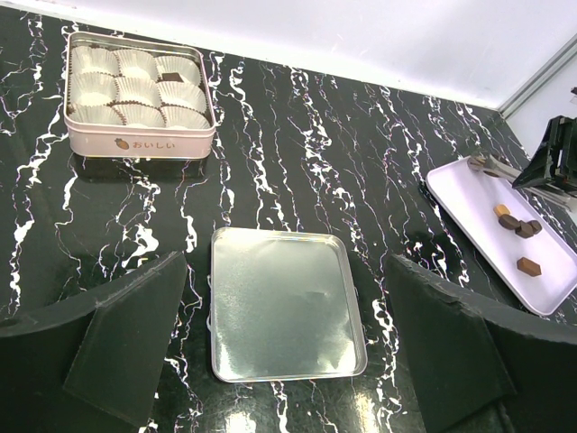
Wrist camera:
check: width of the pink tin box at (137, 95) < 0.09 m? nope
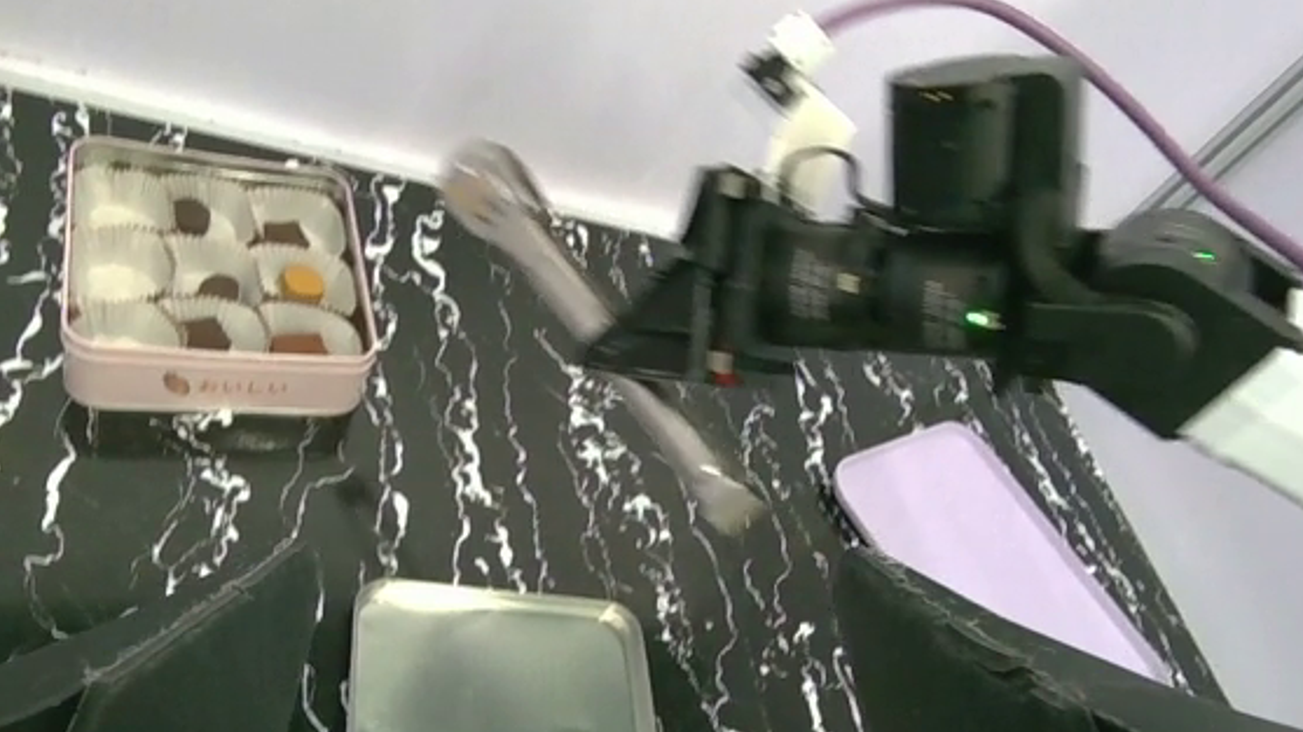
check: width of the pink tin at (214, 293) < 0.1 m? nope
